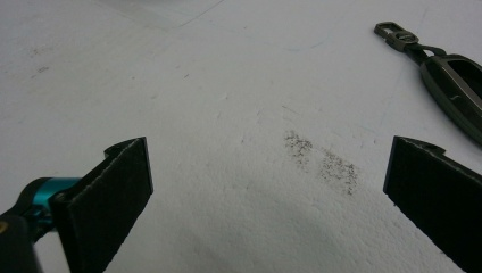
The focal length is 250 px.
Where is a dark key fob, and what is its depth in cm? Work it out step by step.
Location: (450, 71)
Endpoints: (426, 87), (462, 56)
Size in pixels = √((462 - 426)² + (87 - 56)²) = 48 px
Real size ≈ 3.5 cm
Distance from the camera = focal length × real size / size in pixels = 250 × 3.5 / 48 = 18.2 cm
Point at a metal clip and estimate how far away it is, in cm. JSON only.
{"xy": [399, 38], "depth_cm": 21.9}
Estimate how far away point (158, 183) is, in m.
0.15
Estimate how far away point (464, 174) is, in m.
0.06
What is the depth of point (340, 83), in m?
0.20
